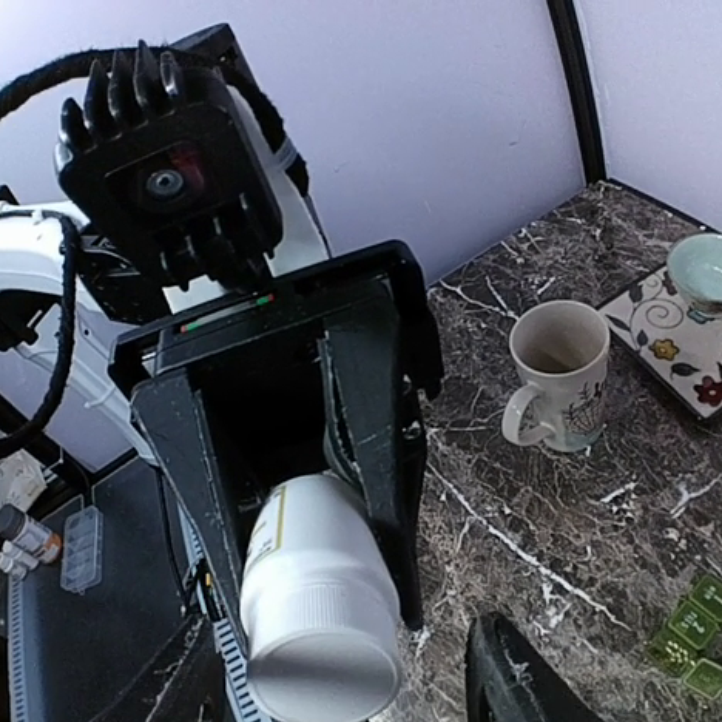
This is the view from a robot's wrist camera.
(1) If you read the image row by row starting at the top edge, which of the white cap at (324, 671) or the mug comes up first?
(a) the mug (b) the white cap
Solution: (a)
(2) If the true camera distance of the white bottle at (318, 590) were mistakenly recorded as the distance of the mug, would the recorded value for the mug be too high or too low?
(a) too high (b) too low
Solution: (b)
(3) If the white bottle at (318, 590) and the mug were accidentally swapped, on which side of the mug would the white bottle at (318, 590) then be, left or right?
(a) left (b) right
Solution: (b)
(4) If the image were flipped left-to-right, on which side of the mug would the white cap at (324, 671) be, left or right?
(a) right (b) left
Solution: (a)
(5) If a cord tied at the lens exactly reached the white bottle at (318, 590), would it be too short for the mug?
(a) yes (b) no
Solution: (a)
